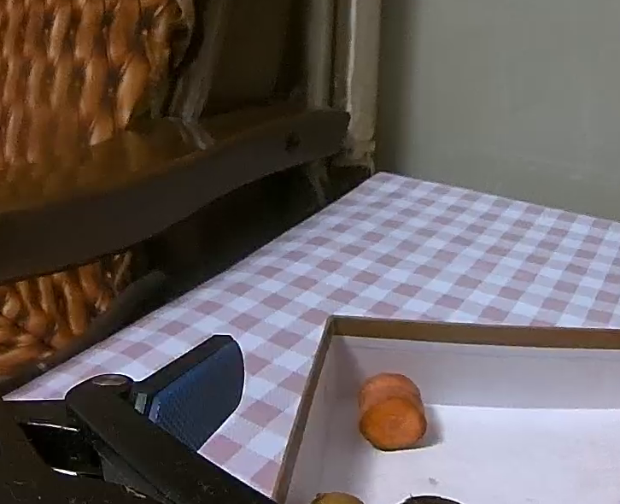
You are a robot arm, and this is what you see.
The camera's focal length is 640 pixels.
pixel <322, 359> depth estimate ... 269 mm
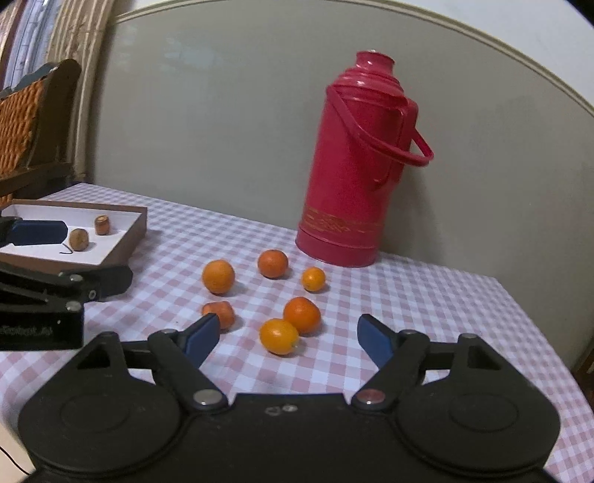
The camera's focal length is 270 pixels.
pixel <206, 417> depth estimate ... 50 mm
